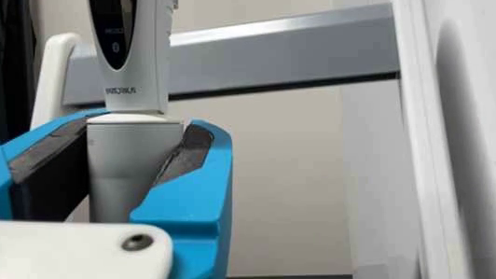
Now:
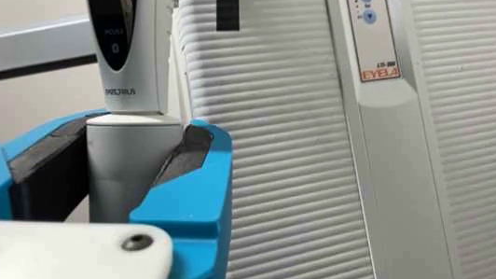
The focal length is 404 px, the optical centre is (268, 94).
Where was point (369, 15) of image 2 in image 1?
out of view
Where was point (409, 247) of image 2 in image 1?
out of view
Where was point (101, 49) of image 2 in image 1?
on the gripper
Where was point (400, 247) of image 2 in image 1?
out of view
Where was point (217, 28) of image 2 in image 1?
out of view
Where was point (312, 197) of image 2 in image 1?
out of view
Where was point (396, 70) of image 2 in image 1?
out of view
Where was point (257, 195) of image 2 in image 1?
out of view
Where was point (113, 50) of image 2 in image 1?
on the gripper
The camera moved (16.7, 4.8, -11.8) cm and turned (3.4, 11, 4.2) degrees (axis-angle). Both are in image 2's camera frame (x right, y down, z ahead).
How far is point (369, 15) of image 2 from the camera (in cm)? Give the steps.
Match in image 1: out of view, so can't triangulate
Estimated depth ≈ 37.0 cm
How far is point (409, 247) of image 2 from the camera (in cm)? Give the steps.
Match in image 1: out of view, so can't triangulate
Estimated depth ≈ 34.2 cm
